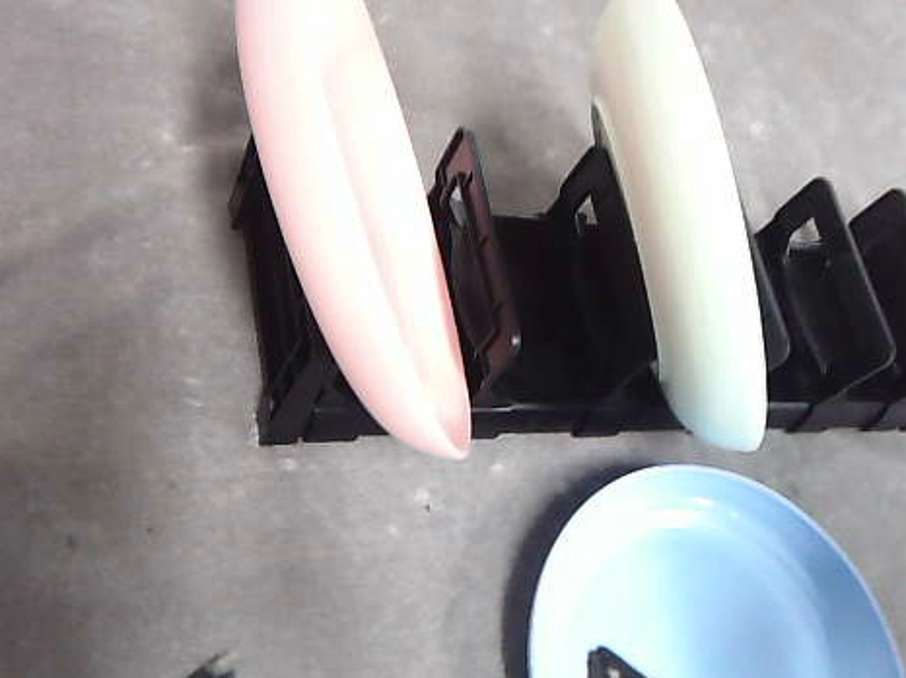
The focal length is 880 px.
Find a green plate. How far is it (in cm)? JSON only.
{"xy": [683, 216], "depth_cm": 29.3}
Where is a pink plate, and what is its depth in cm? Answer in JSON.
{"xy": [348, 216], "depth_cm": 24.1}
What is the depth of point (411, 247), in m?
0.355
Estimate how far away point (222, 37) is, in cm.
44.3
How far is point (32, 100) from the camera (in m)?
0.389
